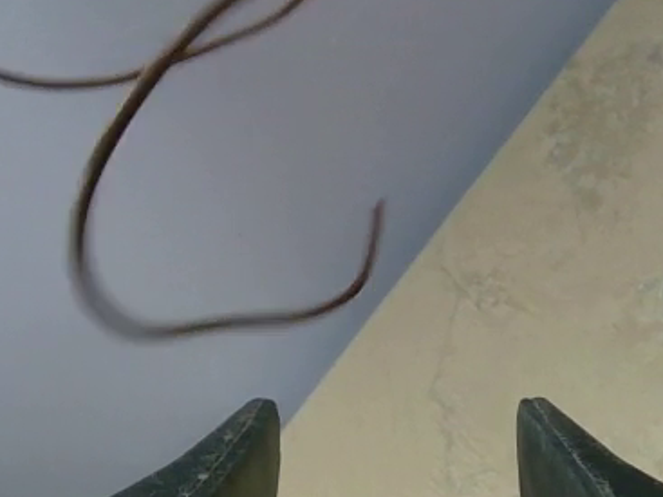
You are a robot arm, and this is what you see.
Please tell me the depth of the spot at pixel (486, 364) as seen from the camera. I need it in cm.
Answer:
43.6 cm
Please tell me the depth of the spot at pixel (192, 196) as seen from the camera. I need it in cm.
Answer:
55.6 cm
Please tell me the depth of the spot at pixel (627, 456) as seen from the camera. I need it in cm.
Answer:
32.7 cm
Please tell me the depth of the spot at pixel (387, 127) as seen from the camera. I need it in cm.
Answer:
56.8 cm
Please tell me the depth of the spot at pixel (412, 84) as seen from the camera. I need it in cm.
Answer:
55.9 cm
Please tell me the depth of the spot at pixel (69, 400) as seen from the camera. I need it in cm.
Answer:
59.5 cm
distance camera the spot at pixel (192, 407)
I need it in cm.
Answer:
62.3 cm
